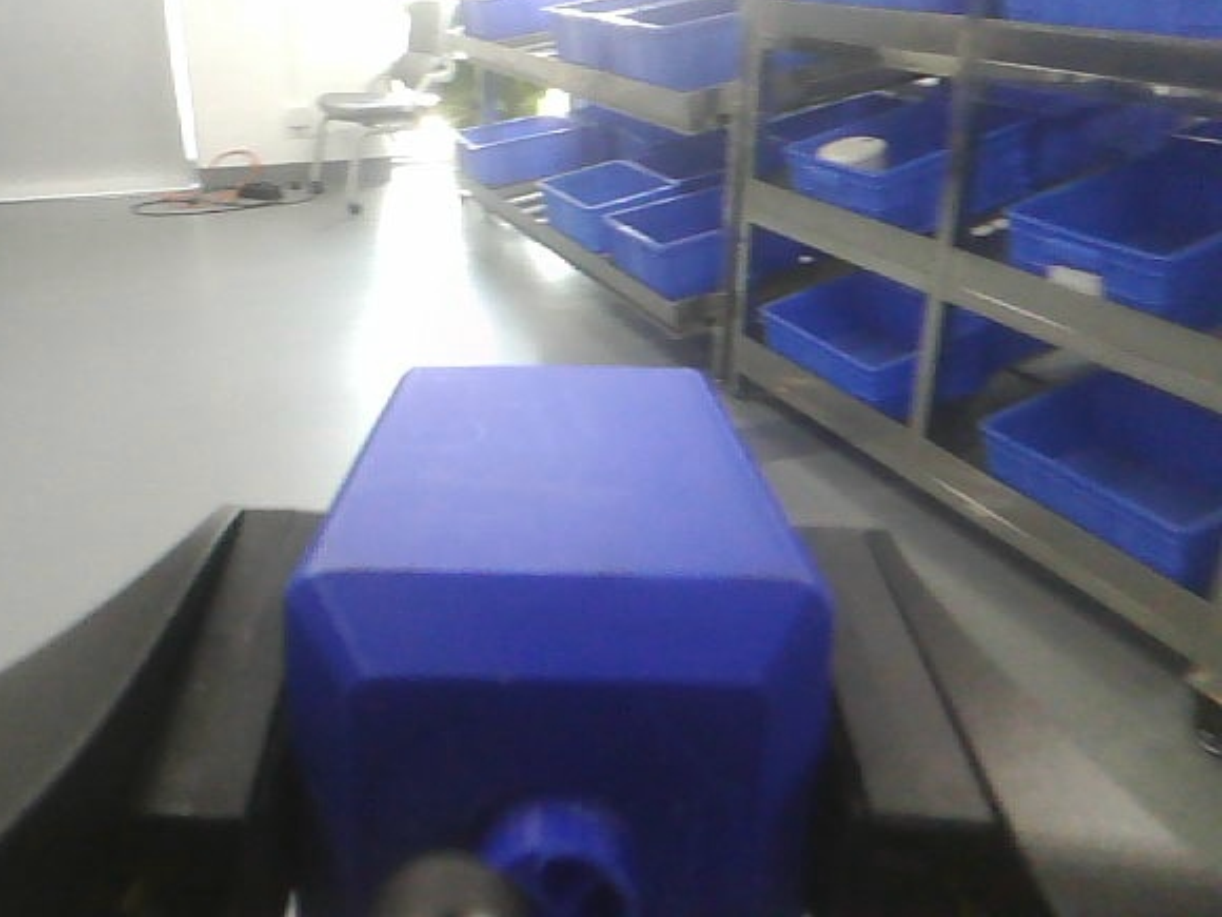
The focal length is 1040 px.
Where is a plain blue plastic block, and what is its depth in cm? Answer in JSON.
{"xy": [559, 606], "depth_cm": 7.5}
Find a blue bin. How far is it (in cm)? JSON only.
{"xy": [1111, 452], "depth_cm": 199.6}
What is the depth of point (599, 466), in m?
0.09
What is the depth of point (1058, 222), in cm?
181.8
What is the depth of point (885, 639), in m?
0.09
